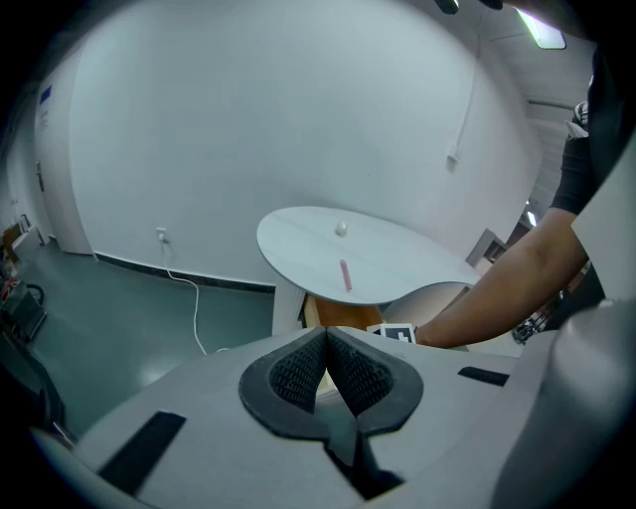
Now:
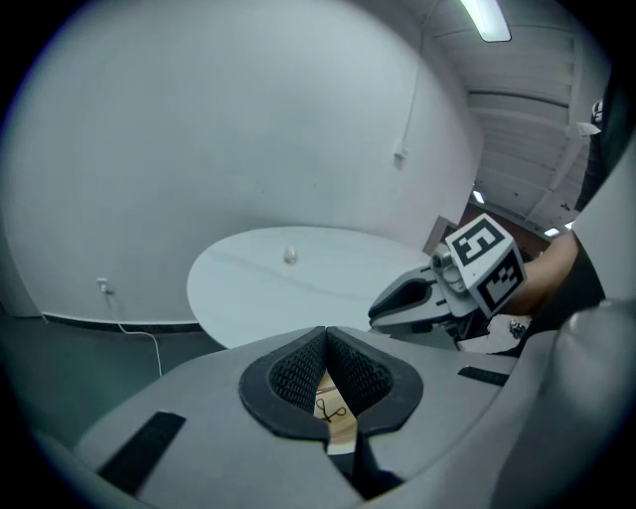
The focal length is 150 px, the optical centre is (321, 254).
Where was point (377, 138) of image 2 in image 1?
[432, 139]
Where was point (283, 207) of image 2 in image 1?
[338, 191]
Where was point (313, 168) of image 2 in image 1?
[369, 160]
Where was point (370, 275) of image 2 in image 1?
[407, 261]
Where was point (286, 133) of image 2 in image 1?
[349, 126]
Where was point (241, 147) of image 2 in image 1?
[308, 134]
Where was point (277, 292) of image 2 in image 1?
[329, 252]
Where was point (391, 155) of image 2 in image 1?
[443, 157]
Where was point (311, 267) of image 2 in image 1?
[357, 243]
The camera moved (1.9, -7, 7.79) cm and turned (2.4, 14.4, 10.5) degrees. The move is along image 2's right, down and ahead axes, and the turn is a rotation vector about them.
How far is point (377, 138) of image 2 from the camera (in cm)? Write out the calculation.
Match in image 1: (432, 139)
Lens distortion: too large to triangulate
Estimated depth ≈ 72.0 cm
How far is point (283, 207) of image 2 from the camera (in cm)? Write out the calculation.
Match in image 1: (338, 191)
Lens distortion: small
With the camera's turn undone = (338, 191) rotated by (-2.4, -14.4, -10.5) degrees = (289, 199)
Shift in y = 199 − 207 = -8 px, too small to triangulate
Estimated depth ≈ 71.6 cm
